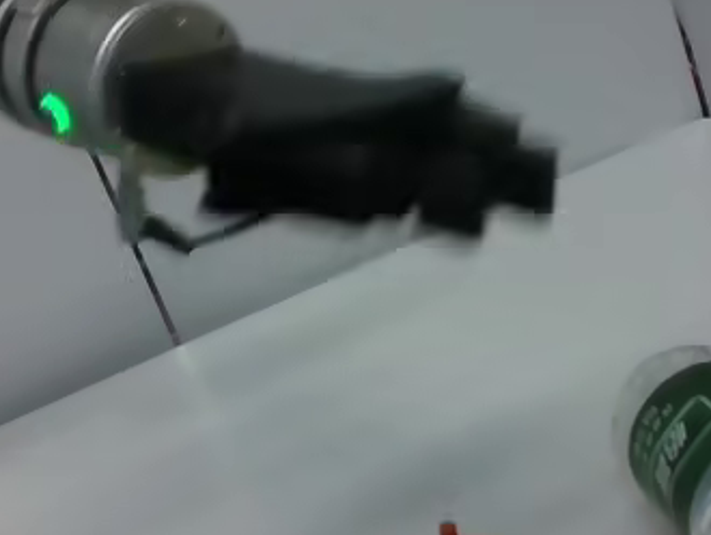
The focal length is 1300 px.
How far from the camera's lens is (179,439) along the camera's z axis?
27.95 inches

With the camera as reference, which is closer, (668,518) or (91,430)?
(668,518)

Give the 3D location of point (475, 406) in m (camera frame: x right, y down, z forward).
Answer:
(0.057, 0.066, 0.621)

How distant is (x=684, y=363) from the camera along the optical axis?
0.450 m

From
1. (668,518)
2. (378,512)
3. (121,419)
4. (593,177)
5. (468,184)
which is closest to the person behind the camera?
(468,184)

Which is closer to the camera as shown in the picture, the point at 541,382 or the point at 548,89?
the point at 541,382

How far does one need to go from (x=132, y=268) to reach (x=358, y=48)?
0.671 feet

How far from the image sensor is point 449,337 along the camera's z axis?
710mm

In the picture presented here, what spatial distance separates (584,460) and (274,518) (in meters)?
0.144

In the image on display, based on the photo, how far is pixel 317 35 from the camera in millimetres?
840

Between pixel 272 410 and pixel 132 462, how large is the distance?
0.258ft

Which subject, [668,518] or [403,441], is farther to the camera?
[403,441]

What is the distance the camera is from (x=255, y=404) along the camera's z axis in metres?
0.719

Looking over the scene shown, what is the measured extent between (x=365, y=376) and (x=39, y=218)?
0.833 feet

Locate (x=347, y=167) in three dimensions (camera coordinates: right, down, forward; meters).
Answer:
(-0.002, -0.029, 0.377)

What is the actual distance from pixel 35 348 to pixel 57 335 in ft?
0.051

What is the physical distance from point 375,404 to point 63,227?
0.273 metres

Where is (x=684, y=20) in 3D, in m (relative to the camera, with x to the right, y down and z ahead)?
(0.226, -0.170, 0.890)

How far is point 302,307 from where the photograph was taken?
0.840 m

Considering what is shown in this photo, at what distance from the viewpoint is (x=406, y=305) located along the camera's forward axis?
779 millimetres

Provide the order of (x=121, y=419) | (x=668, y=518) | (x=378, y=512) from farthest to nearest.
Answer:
(x=121, y=419), (x=378, y=512), (x=668, y=518)

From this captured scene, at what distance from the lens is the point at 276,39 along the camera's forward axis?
2.739ft

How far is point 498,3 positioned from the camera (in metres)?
0.862
